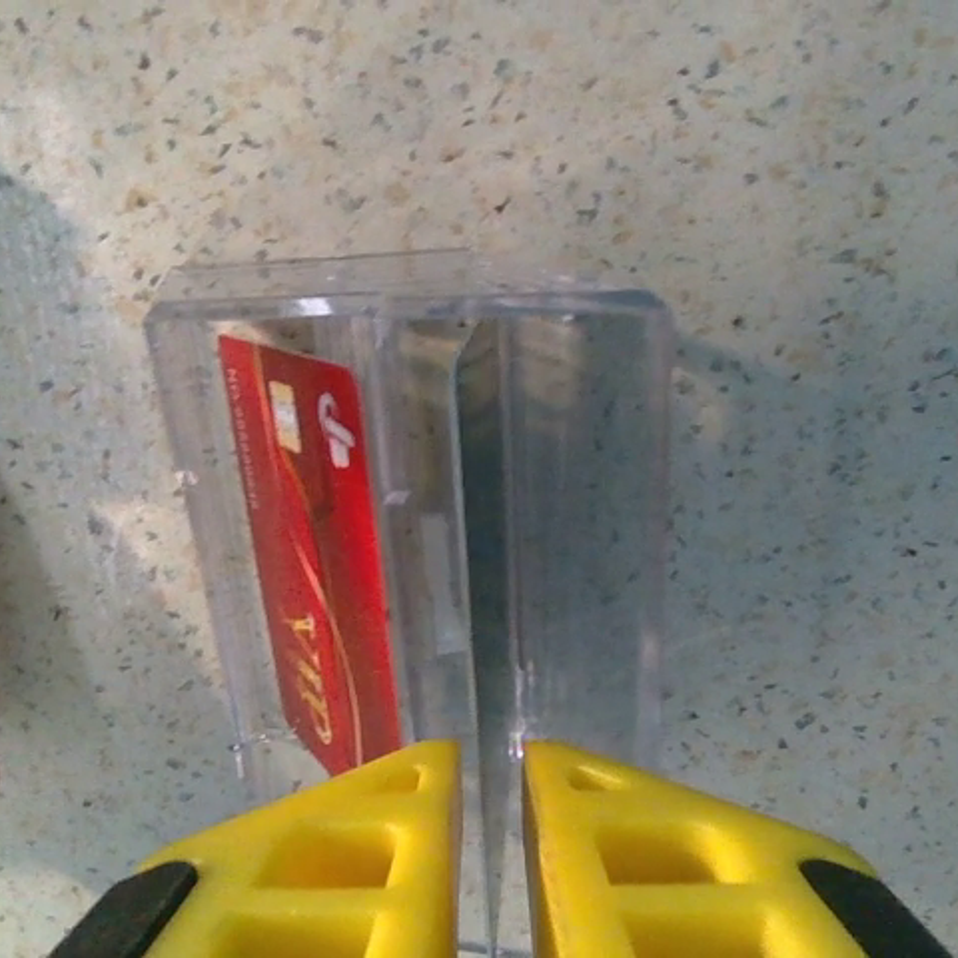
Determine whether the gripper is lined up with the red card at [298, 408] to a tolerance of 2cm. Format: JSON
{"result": false}
